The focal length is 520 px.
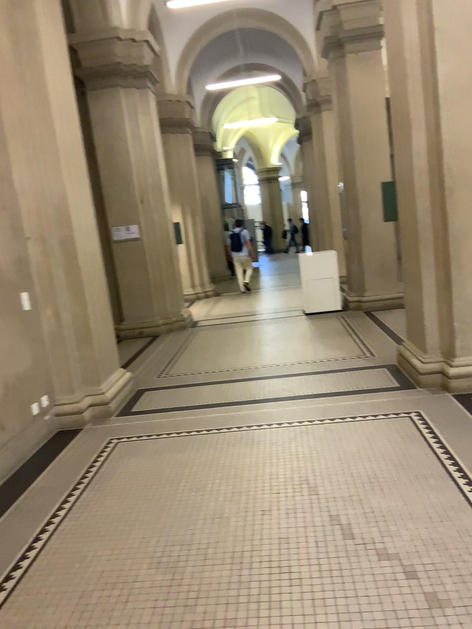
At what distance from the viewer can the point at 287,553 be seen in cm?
248

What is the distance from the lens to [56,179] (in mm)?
4551

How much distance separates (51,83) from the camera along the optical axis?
4.58 metres

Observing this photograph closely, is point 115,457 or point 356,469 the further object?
point 115,457

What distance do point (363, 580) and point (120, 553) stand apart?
3.92 feet

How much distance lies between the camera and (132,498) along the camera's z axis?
10.4ft

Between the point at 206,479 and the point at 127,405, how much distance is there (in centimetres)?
185

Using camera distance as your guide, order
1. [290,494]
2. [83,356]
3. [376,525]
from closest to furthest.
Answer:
[376,525] → [290,494] → [83,356]

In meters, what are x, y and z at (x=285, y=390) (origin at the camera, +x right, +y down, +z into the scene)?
(0.46, 0.77, 4.84)

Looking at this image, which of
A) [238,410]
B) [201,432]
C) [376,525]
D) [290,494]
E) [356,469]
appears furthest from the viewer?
[238,410]

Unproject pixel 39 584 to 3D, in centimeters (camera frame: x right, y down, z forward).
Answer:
(-92, 130, 247)

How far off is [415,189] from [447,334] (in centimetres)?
124

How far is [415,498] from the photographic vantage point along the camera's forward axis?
2.80 m

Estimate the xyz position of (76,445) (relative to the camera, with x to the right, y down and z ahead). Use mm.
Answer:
(-1254, 1084, 4148)

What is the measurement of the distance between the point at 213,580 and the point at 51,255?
310cm

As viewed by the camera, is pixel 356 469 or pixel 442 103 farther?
pixel 442 103

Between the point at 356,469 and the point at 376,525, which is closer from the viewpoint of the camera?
the point at 376,525

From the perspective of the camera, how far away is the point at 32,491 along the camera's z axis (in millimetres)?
3416

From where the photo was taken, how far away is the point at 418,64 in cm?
414

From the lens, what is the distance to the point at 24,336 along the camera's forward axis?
4.15m

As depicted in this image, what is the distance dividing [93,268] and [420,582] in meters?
3.65

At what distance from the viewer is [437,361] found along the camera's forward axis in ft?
14.6

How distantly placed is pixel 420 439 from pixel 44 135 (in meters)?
3.83
